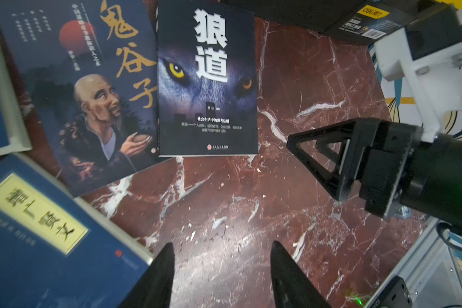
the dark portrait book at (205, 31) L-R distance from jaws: 0.02 metres left
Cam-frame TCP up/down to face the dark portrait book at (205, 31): Up
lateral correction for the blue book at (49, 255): Left
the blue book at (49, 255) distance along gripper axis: 0.06 metres
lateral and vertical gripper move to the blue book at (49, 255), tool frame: 0.18 metres left; 0.09 metres down
